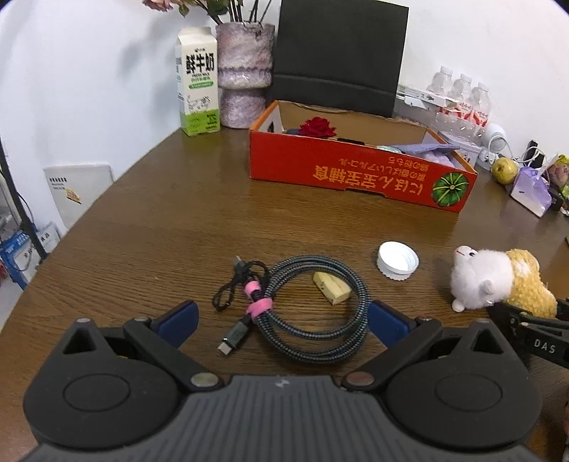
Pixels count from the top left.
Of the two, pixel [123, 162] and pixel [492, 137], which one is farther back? pixel [123, 162]
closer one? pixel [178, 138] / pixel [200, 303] pixel [200, 303]
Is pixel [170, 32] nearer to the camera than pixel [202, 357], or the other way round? pixel [202, 357]
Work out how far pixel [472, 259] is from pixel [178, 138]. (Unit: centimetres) 52.9 cm
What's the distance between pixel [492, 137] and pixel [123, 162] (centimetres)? 108.1 cm
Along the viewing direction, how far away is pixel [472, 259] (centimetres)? 19.2 cm
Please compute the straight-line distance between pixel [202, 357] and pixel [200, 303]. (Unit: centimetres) 4.8 cm
